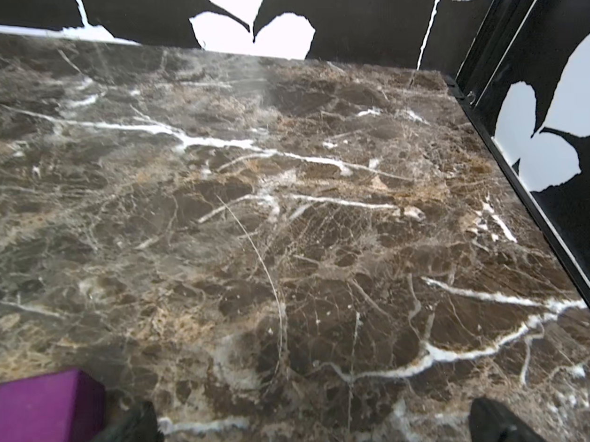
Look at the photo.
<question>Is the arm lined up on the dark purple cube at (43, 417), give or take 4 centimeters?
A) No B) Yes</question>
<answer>A) No</answer>
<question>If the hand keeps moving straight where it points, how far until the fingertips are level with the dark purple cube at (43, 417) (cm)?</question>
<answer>1.3 centimeters</answer>
